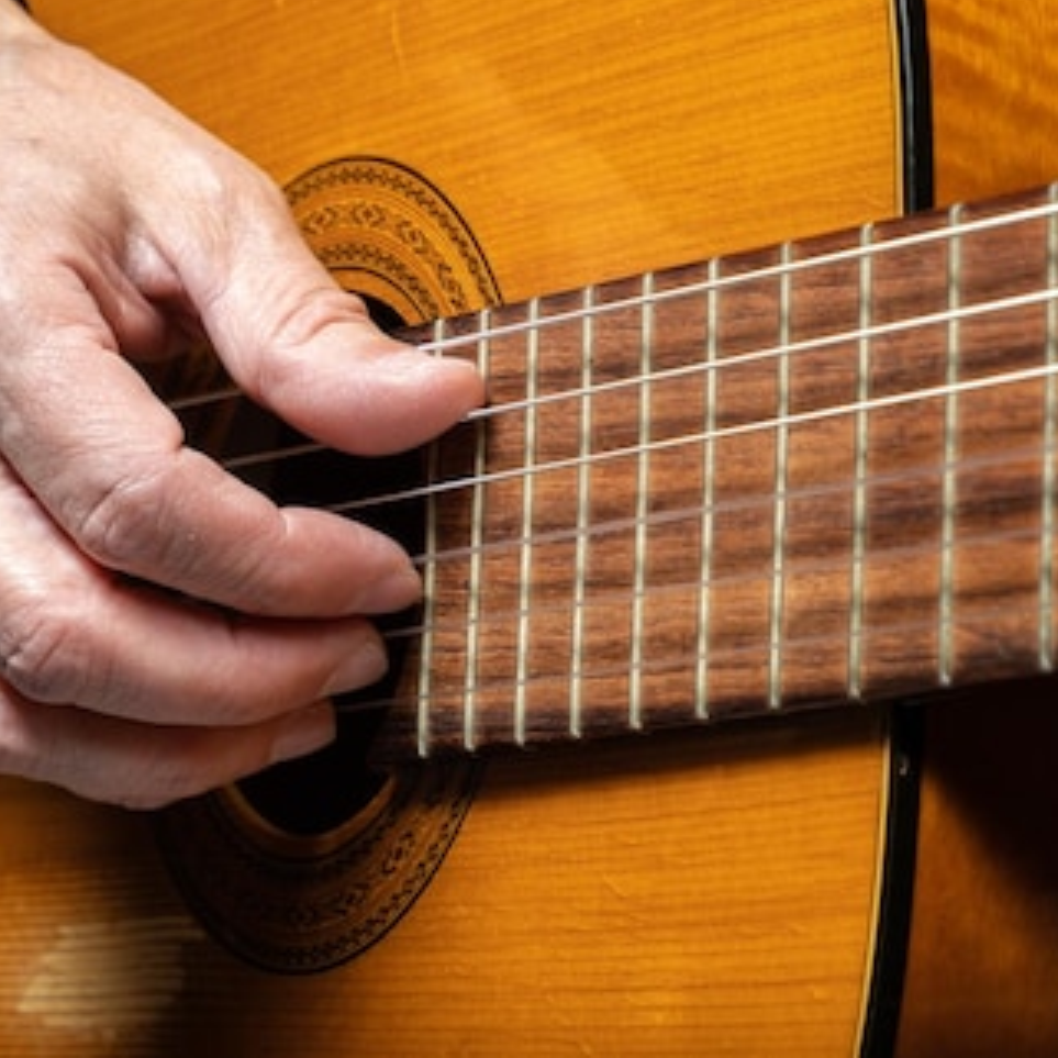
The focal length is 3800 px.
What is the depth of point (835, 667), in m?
0.468
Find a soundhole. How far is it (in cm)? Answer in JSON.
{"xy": [337, 805], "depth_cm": 55.5}
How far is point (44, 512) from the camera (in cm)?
54.2
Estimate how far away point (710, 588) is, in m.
0.487
